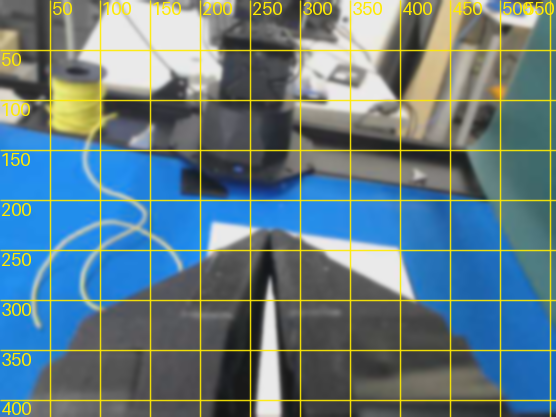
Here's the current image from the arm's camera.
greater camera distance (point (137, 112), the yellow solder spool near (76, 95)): point (137, 112)
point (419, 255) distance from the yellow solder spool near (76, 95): 45 cm
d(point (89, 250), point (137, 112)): 35 cm
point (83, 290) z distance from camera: 50 cm
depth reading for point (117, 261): 55 cm
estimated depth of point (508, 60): 292 cm
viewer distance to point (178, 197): 68 cm
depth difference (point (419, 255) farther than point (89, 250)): 9 cm
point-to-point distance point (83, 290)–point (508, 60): 285 cm
